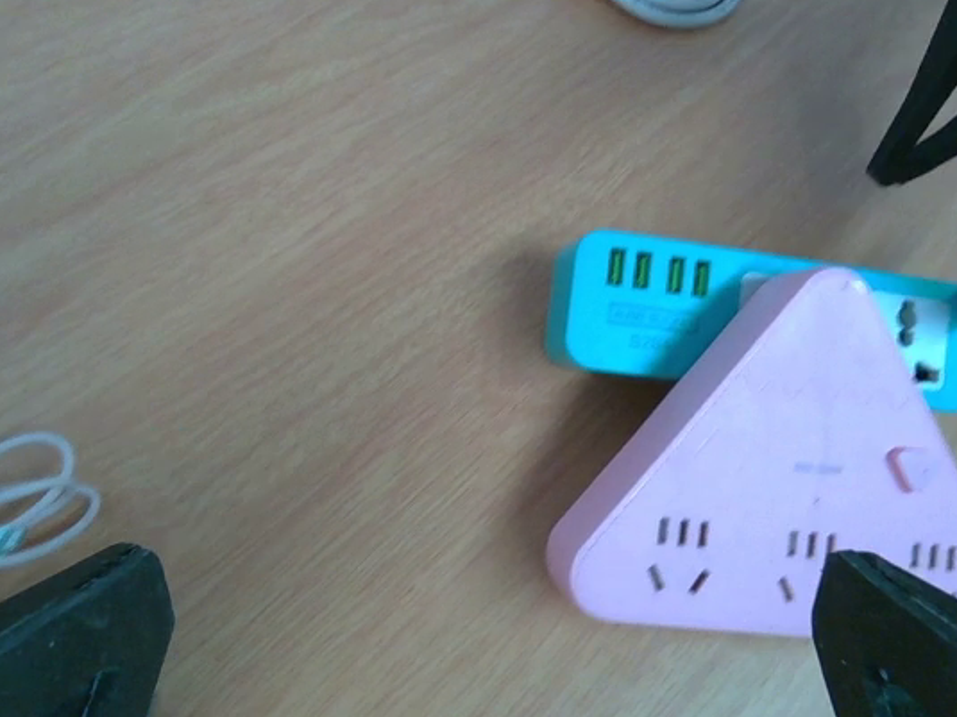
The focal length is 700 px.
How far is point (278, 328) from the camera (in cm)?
25.8
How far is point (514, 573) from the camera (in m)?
0.234
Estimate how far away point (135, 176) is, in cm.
27.6
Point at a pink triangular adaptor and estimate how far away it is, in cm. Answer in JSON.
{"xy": [798, 447], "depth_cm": 21.5}
